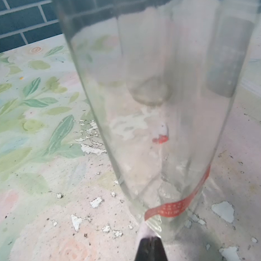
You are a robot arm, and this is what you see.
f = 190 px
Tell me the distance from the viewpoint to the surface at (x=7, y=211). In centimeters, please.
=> 20.1 centimeters
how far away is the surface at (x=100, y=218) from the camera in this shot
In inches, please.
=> 7.2 inches
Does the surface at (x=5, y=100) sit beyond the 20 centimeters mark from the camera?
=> Yes
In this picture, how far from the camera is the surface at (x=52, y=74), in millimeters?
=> 359 millimeters
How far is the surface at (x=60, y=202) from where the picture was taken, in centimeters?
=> 19.9 centimeters
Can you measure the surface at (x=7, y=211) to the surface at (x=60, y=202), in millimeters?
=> 54 millimeters
